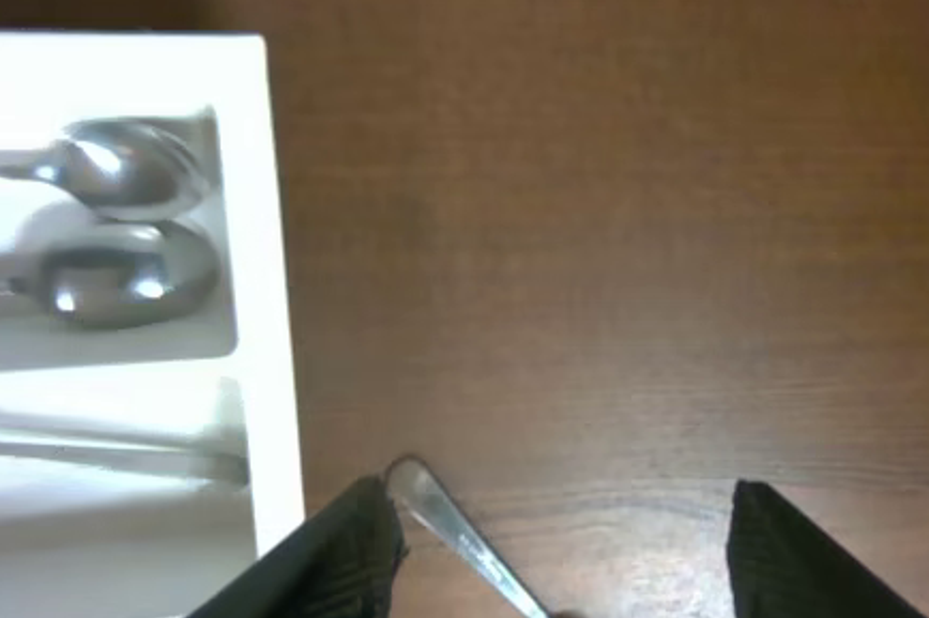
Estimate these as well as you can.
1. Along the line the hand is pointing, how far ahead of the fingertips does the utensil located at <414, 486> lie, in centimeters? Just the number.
17.6
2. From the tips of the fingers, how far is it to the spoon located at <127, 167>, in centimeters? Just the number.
25.0
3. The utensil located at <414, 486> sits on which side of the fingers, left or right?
left
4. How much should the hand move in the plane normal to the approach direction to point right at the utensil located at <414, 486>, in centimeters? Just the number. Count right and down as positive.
(-6.7, 15.9)
